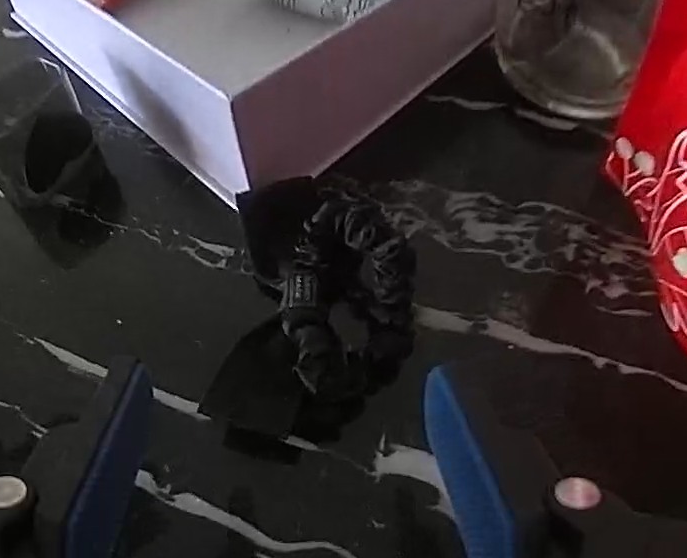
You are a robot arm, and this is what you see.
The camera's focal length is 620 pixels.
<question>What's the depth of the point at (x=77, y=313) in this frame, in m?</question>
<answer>0.205 metres</answer>
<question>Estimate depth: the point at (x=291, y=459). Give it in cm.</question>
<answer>17.9 centimetres</answer>
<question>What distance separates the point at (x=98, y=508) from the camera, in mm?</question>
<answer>80 millimetres</answer>
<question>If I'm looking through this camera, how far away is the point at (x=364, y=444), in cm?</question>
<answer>18.1 centimetres</answer>
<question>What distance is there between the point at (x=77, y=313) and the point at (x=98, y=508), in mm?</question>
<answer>140 millimetres</answer>
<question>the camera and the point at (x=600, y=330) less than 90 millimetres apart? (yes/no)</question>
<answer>No</answer>
